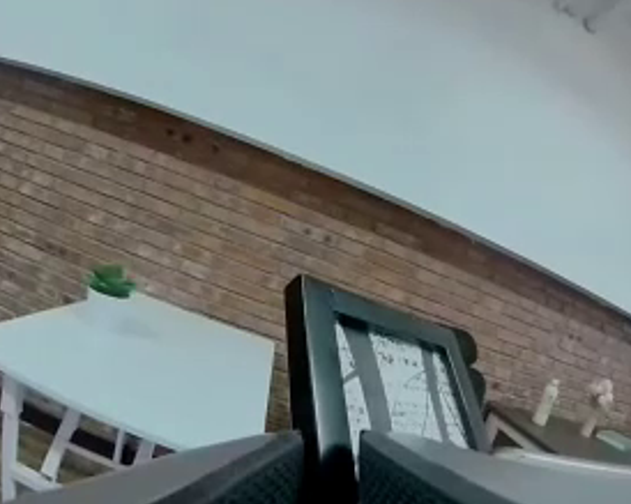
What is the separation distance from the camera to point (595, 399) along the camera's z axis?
50.54 inches

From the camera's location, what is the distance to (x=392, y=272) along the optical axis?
1394 mm

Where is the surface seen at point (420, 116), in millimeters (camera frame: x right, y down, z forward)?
(401, -525, 1258)

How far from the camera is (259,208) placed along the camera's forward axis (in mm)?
1325

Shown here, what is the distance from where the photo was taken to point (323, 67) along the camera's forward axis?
1.210 m

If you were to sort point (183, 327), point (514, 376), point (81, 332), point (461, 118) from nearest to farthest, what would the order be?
1. point (81, 332)
2. point (183, 327)
3. point (461, 118)
4. point (514, 376)

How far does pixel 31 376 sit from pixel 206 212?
0.895 metres

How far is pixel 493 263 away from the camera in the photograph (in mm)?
1452

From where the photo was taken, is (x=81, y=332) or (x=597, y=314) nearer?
(x=81, y=332)

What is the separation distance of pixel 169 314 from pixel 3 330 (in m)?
0.600

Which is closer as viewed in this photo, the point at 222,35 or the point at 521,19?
the point at 222,35

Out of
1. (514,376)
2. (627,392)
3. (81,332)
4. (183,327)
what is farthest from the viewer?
(627,392)

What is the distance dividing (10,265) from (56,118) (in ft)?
2.109

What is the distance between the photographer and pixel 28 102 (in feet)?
3.911

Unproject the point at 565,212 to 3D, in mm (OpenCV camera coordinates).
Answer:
(1115, -181, 1350)

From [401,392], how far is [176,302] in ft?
4.239

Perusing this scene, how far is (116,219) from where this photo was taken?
4.115 ft

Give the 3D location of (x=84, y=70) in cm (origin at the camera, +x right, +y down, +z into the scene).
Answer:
(-87.8, -69.2, 110.2)

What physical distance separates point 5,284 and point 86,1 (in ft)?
3.981

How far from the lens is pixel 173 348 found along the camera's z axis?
2.901 feet

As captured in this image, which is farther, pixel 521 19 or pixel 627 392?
pixel 627 392

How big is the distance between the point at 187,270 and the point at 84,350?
0.645 metres

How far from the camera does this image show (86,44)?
43.28 inches
